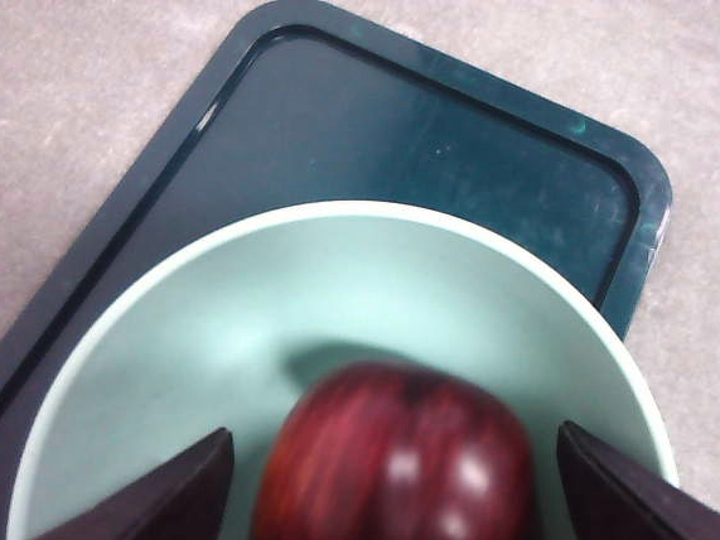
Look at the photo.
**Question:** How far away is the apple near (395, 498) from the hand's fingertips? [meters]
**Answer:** 0.021 m

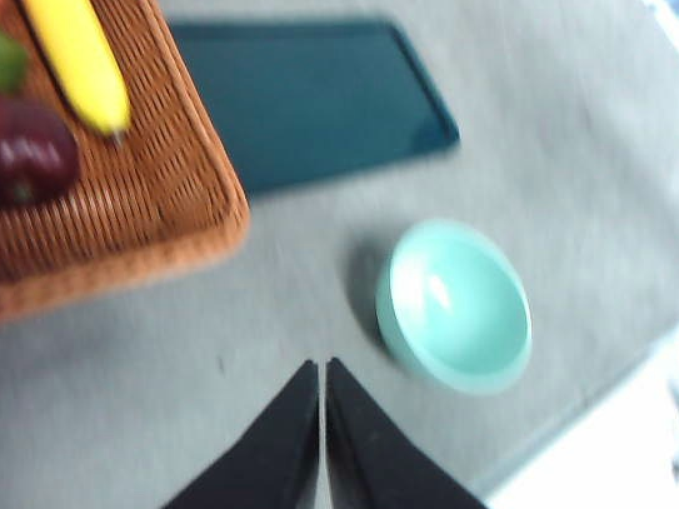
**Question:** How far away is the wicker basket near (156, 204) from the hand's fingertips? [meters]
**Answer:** 0.280 m

